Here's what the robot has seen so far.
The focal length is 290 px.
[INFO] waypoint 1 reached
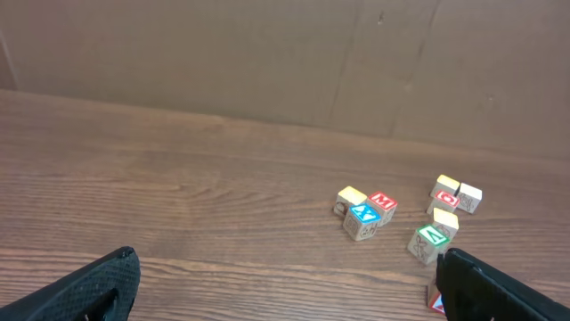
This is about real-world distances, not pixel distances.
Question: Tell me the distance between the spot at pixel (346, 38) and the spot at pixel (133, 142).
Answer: The distance is about 42.5 centimetres.

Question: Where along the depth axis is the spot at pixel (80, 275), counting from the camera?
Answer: 7.1 centimetres from the camera.

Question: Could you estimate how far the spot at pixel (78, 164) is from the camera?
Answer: Somewhere near 39.3 centimetres.

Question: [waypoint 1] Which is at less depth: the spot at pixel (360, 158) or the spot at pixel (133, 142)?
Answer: The spot at pixel (133, 142), by the look of it.

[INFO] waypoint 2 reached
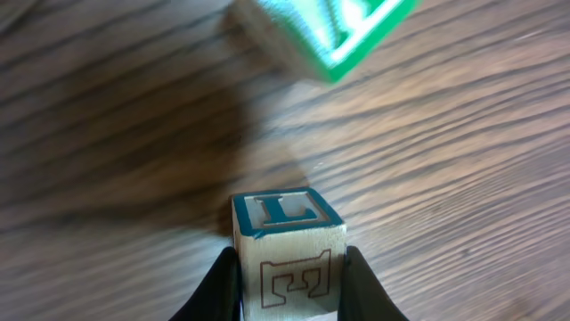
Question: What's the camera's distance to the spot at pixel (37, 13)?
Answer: The camera is 7.3 centimetres from the spot at pixel (37, 13).

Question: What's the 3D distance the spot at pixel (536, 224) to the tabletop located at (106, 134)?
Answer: 20.3 centimetres or so.

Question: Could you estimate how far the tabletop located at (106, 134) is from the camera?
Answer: The depth is 8.6 centimetres.

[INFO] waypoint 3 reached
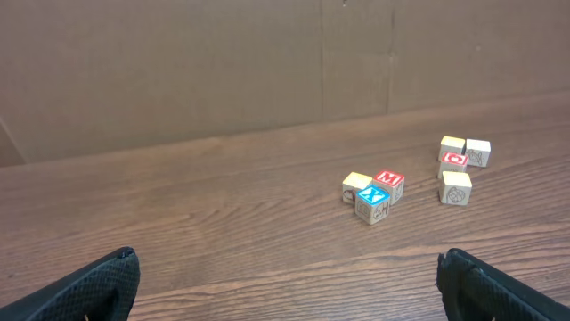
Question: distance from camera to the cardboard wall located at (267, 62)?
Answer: That's 56.9 centimetres.

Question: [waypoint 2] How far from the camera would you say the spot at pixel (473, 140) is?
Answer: Roughly 12.3 centimetres from the viewpoint.

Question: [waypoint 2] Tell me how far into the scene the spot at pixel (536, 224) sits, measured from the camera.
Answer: It's 15.3 centimetres away.

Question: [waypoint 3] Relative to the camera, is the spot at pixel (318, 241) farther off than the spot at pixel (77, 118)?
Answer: No

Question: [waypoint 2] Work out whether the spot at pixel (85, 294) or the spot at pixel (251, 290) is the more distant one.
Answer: The farther one is the spot at pixel (85, 294).

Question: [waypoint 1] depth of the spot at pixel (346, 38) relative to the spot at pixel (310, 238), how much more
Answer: 20.7 centimetres, approximately.

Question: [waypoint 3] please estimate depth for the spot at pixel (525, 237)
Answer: The depth is 30.8 centimetres.

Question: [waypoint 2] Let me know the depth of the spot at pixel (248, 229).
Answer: Close to 8.0 centimetres.

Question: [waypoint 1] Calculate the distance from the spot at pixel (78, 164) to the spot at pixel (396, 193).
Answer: approx 46.6 centimetres

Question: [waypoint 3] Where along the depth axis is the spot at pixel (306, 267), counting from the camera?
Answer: Depth: 30.0 centimetres.

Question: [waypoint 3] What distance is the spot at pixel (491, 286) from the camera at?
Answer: I'd estimate 6.7 centimetres.

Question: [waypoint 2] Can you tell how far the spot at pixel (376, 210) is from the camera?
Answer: That's 12.1 centimetres.

